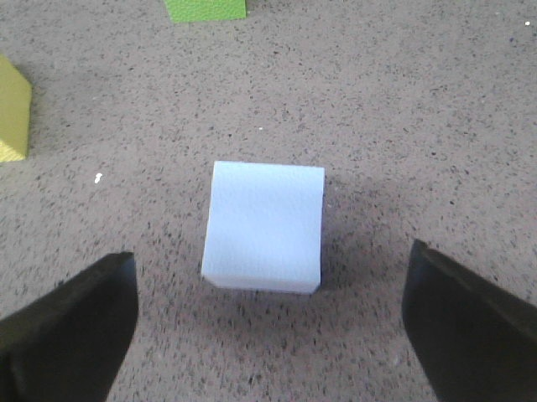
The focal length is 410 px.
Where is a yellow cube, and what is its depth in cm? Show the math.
Location: (15, 90)
Opposite edges: (15, 69), (15, 160)
Size in the image = 160 - 69 = 91 px
Real size ≈ 6.5 cm
Depth = focal length * real size / size in the image = 410 * 6.5 / 91 = 29.3 cm
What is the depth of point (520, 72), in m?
0.309
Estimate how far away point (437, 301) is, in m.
0.091
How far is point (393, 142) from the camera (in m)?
0.292
